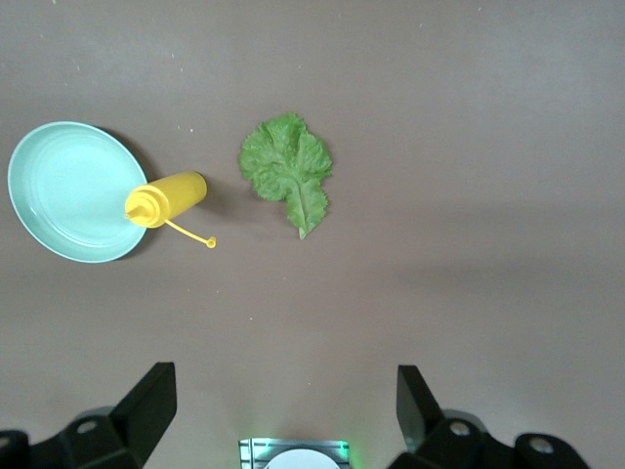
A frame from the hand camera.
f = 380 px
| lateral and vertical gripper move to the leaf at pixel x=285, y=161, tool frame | left: 2.5 cm / up: 11.9 cm |
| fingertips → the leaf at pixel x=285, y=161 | 38.6 cm |
